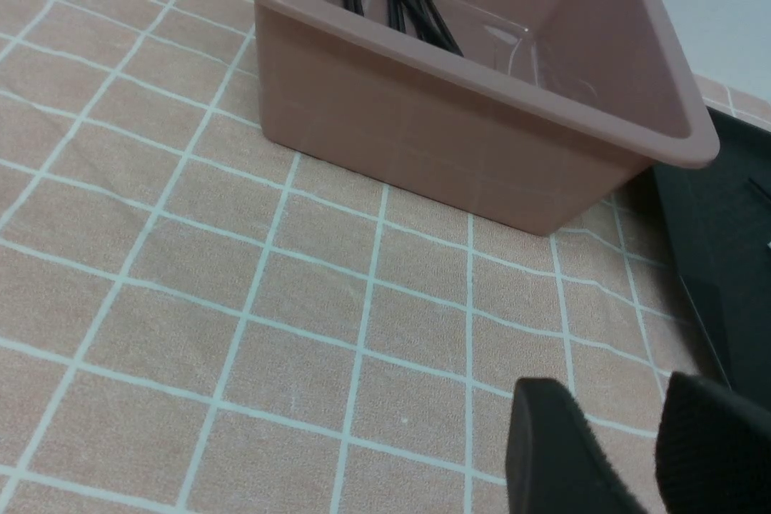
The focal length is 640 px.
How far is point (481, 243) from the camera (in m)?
0.322
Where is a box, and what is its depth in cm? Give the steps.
Position in the image: (460, 135)
Opposite edges: (260, 117), (709, 117)
Size in pixels = 709 - 260 = 449 px
Real size ≈ 20.8 cm
Depth = focal length * real size / size in pixels = 640 * 20.8 / 449 = 29.6 cm
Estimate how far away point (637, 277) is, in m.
0.347
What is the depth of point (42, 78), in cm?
29.6
